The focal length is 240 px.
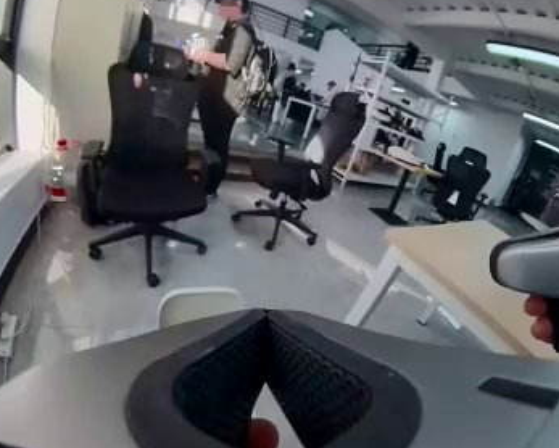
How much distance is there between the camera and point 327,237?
209.6 centimetres

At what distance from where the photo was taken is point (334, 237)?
2128mm

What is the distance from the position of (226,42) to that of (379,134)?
3.46 m

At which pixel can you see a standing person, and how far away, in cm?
(226, 55), 134.4 cm

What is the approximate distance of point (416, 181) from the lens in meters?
4.57

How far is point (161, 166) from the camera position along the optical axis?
4.092 ft

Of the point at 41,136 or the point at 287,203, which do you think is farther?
the point at 287,203

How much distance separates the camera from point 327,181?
1.70m

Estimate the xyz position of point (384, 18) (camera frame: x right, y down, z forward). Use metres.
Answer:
(1.587, -2.927, 2.676)

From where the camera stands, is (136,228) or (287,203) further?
(287,203)

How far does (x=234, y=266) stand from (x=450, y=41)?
4786 millimetres

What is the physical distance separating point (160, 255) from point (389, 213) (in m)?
2.70

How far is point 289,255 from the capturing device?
172.1cm

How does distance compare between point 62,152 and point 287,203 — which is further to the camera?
point 287,203

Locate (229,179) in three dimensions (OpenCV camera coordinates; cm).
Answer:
(-53.6, -47.3, 254.6)

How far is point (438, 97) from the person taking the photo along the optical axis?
3.46 meters

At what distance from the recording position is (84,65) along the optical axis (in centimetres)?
96.4

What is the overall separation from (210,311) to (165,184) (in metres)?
0.86
